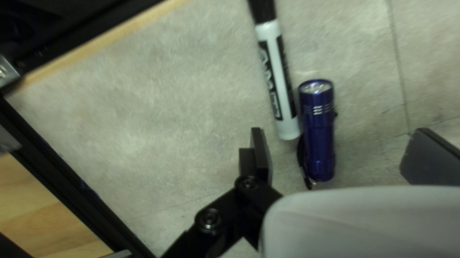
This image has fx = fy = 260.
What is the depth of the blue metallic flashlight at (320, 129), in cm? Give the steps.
True span ≈ 2.2 cm
Endpoints: (304, 131), (333, 129)
Span in pixels = √((333 − 304)² + (131 − 129)²) = 29 px
Depth = focal length × true span / span in pixels = 260 × 2.2 / 29 = 19.7 cm
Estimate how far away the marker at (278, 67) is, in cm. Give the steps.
True span ≈ 1.6 cm
Endpoints: (264, 71), (287, 66)
Span in pixels = √((287 − 264)² + (71 − 66)²) = 24 px
Depth = focal length × true span / span in pixels = 260 × 1.6 / 24 = 17.3 cm
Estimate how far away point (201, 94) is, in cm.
21.1
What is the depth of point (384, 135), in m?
0.222
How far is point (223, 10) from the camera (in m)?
0.179
